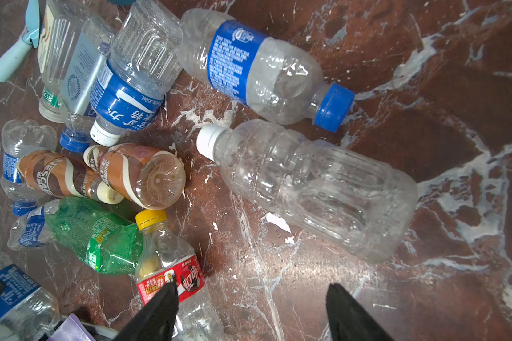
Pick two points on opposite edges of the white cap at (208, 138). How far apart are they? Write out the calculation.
True span ~ 2.8 cm
Endpoints: (202, 154), (215, 124)
Span in the image = sqrt((215 - 202)**2 + (154 - 124)**2) = 33 px
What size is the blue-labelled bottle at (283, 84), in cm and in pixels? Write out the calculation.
True span ~ 15.3 cm
Endpoints: (180, 24), (343, 119)
Span in the image = sqrt((343 - 180)**2 + (119 - 24)**2) = 189 px
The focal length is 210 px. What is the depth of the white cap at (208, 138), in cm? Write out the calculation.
Depth = focal length * true span / span in the image = 210 * 2.8 / 33 = 17.8 cm
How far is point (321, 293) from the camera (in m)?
0.188
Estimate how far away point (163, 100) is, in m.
0.262
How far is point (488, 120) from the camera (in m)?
0.140
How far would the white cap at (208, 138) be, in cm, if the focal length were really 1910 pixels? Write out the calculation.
Depth = focal length * true span / span in the image = 1910 * 2.8 / 33 = 162.1 cm
